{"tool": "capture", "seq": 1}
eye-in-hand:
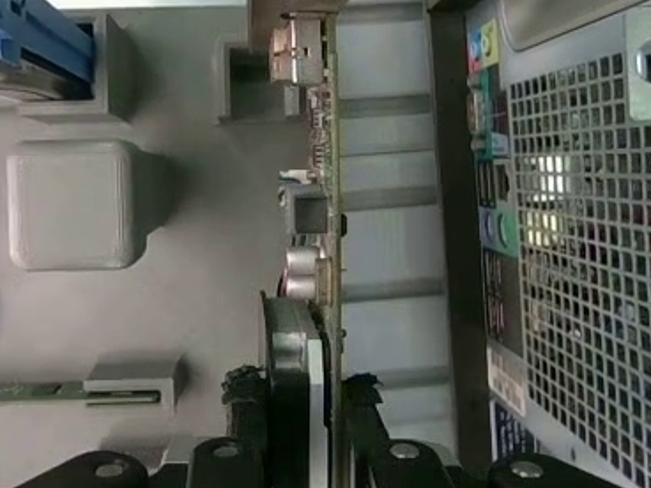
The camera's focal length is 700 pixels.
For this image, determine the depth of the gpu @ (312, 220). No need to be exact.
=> 158 millimetres
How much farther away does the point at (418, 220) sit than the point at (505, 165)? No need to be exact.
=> 46 millimetres
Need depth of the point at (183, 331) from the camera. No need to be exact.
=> 296 millimetres
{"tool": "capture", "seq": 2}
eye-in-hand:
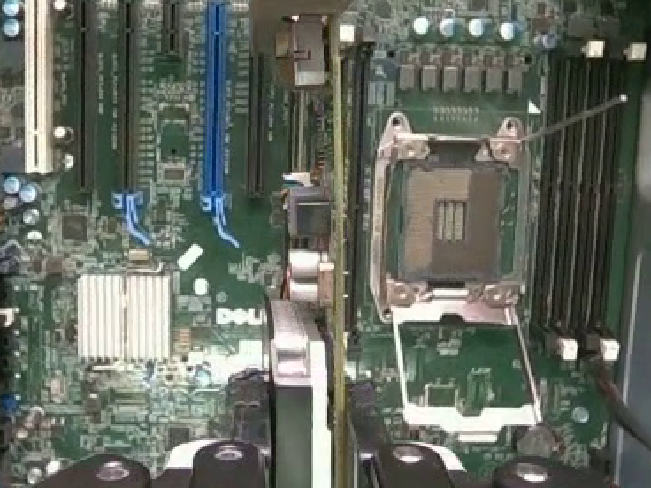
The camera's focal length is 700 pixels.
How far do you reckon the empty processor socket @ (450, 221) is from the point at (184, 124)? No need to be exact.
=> 137 millimetres
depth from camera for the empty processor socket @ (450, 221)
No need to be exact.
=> 346 millimetres
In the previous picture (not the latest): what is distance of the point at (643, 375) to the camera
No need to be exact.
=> 183 millimetres
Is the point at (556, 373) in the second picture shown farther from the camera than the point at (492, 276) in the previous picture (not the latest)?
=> yep
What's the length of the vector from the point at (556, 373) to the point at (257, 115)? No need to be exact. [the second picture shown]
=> 200 millimetres
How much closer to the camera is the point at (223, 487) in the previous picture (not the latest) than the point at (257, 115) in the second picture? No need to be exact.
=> 222 millimetres
